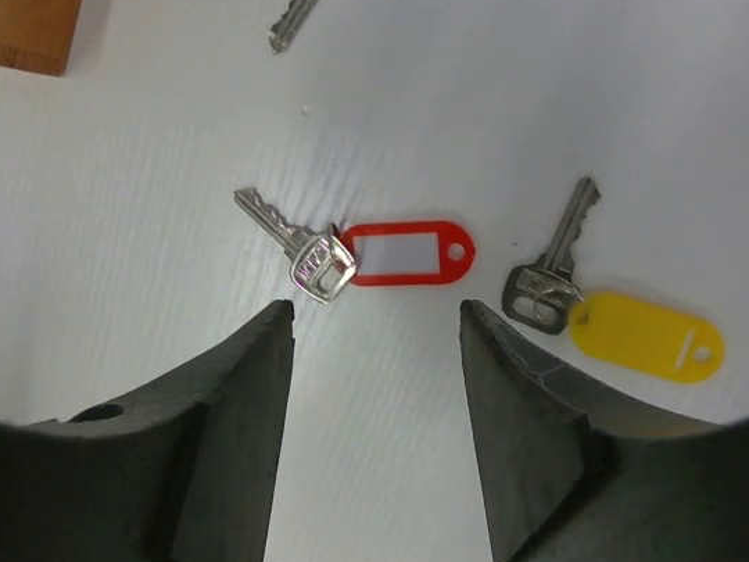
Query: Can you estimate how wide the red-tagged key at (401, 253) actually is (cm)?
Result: 2 centimetres.
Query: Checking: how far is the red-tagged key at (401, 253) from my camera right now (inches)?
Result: 7 inches.
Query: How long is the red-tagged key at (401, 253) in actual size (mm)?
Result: 42 millimetres.
